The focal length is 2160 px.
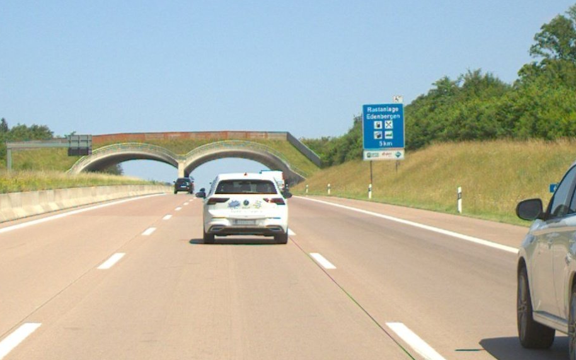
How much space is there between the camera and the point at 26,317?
842 inches

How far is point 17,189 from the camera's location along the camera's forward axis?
6391 cm

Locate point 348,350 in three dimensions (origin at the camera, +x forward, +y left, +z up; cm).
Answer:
(1771, -49, -139)

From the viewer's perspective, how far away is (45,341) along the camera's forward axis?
1867 cm

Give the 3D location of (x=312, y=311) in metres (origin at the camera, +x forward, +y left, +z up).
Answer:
(22.29, -0.25, -1.35)

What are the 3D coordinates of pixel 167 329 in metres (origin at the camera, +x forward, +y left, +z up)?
(19.80, 1.11, -1.36)

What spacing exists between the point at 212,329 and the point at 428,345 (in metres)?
2.44

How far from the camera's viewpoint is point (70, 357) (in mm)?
17043

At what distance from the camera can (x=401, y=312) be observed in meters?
22.5

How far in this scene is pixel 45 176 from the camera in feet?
248

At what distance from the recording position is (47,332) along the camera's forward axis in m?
19.4

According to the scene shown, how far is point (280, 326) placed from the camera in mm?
20364

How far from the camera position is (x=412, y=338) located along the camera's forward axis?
19.1m
